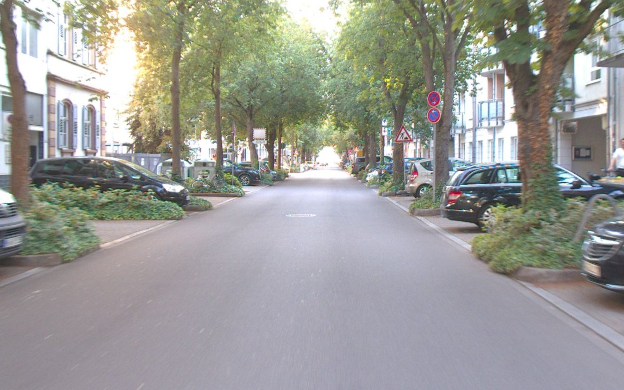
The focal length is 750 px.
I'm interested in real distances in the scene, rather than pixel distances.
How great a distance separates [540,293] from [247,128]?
43378 millimetres

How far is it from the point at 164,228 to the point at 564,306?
39.1ft

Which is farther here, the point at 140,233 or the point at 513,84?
the point at 140,233

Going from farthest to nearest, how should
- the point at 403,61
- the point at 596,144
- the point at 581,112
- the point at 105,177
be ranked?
the point at 403,61
the point at 596,144
the point at 581,112
the point at 105,177

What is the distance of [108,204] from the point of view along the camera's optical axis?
20177 millimetres

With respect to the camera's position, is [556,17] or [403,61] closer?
[556,17]

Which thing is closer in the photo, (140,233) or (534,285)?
(534,285)

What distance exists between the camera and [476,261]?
453 inches

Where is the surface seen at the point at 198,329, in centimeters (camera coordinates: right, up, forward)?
(-102, -115, 684)

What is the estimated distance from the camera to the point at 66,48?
31325 mm

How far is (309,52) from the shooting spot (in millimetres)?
51604

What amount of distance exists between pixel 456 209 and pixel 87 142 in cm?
2172

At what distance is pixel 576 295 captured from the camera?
8471 millimetres

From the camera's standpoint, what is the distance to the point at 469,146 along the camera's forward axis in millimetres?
48814

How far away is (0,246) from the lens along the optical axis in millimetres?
9659

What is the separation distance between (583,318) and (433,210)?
13.6 meters

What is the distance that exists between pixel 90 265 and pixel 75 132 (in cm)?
2159

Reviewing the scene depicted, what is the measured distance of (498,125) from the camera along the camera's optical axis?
39.0 metres

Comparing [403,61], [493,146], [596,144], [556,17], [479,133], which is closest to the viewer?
[556,17]

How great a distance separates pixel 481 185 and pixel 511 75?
505 cm

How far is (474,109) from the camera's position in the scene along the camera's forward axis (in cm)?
4627

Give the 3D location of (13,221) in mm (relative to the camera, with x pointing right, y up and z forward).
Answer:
(-3953, -328, 10144)

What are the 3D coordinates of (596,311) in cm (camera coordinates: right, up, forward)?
(292, -113, 759)
